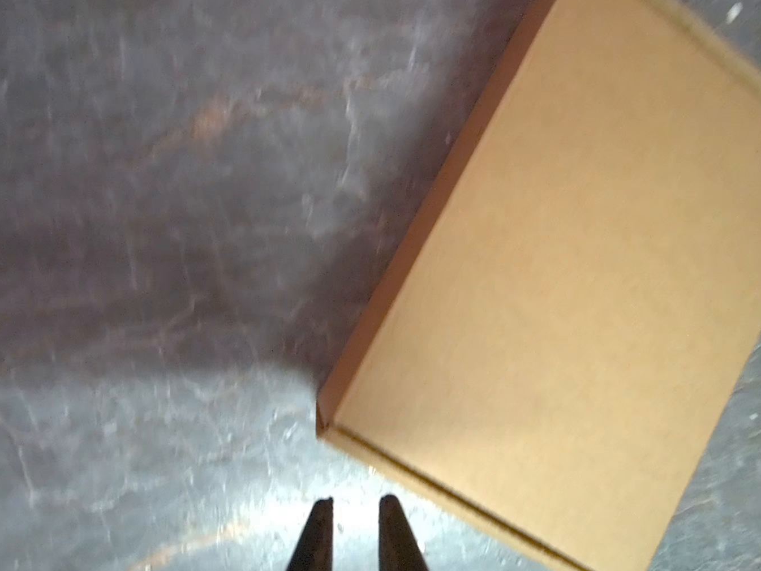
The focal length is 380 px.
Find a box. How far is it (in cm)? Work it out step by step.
Position in the image: (531, 382)
Endpoints: (463, 518), (722, 40)
Apparent size = sqrt((722 - 463)^2 + (518 - 40)^2) = 544 px
Real size: about 20.6 cm
Depth = focal length * real size / apparent size = 380 * 20.6 / 544 = 14.4 cm
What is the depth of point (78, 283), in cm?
16.2
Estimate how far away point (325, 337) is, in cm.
17.5
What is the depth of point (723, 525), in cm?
20.4
